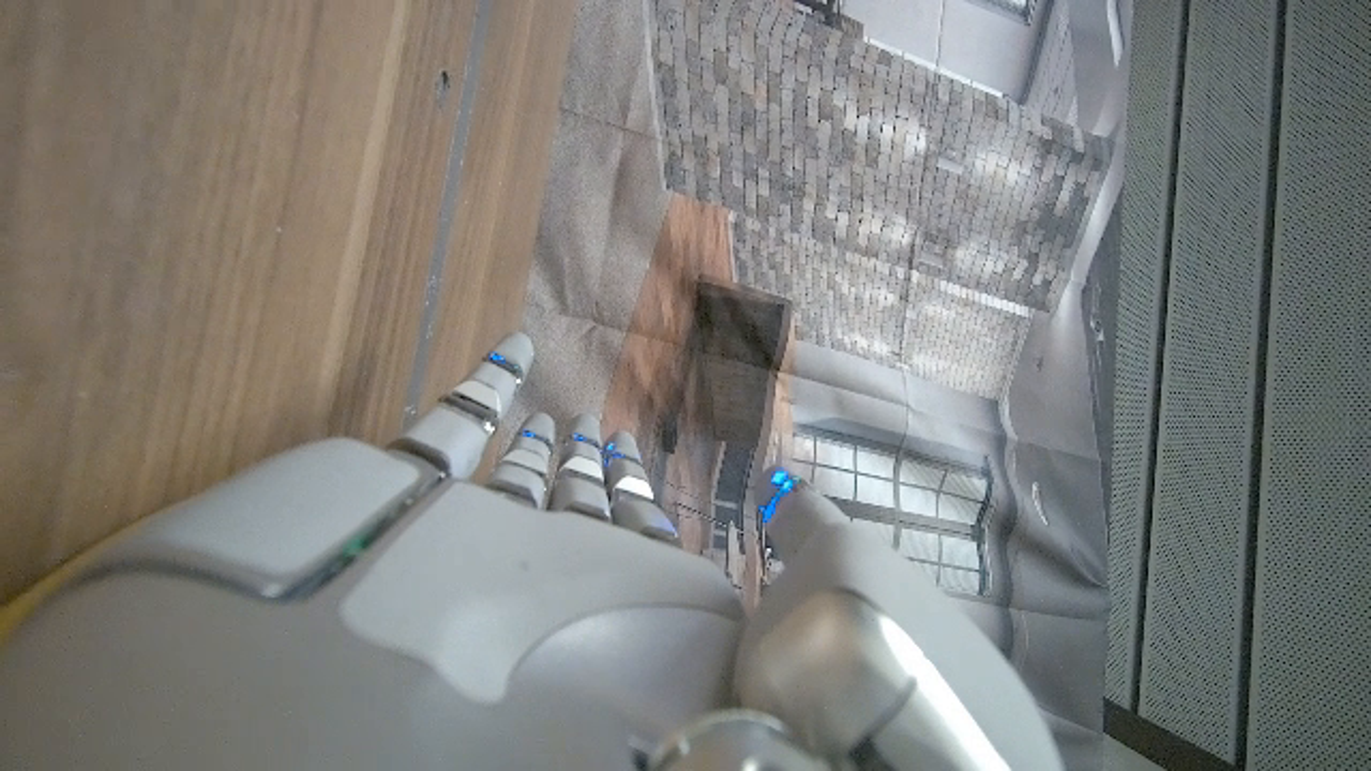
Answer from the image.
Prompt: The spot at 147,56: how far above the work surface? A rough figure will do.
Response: roughly 0 mm

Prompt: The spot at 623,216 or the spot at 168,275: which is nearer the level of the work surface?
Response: the spot at 168,275

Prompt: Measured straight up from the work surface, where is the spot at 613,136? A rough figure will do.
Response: roughly 61 mm

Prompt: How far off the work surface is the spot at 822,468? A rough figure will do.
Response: roughly 379 mm

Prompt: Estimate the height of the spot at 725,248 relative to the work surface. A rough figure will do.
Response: roughly 217 mm

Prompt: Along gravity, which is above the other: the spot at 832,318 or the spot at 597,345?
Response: the spot at 832,318

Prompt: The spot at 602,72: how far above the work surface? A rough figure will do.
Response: roughly 36 mm

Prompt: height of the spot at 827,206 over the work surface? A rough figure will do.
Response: roughly 345 mm

